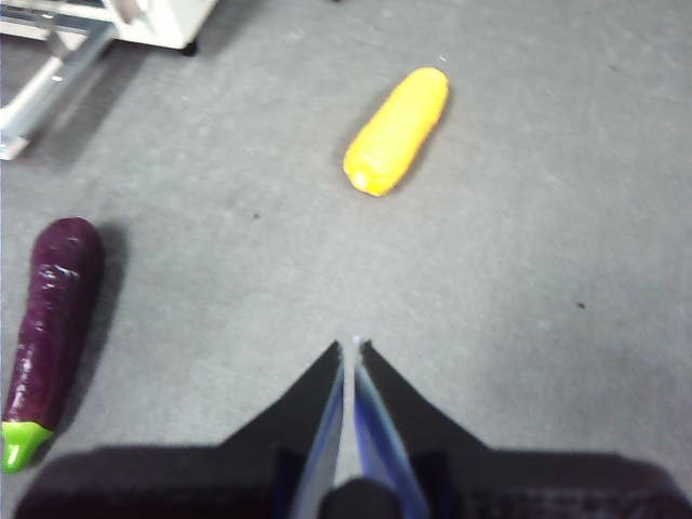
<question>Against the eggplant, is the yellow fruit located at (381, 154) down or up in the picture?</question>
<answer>up</answer>
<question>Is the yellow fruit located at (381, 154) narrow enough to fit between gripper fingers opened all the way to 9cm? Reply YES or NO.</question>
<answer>YES</answer>
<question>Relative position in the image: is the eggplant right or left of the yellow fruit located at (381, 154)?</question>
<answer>left</answer>
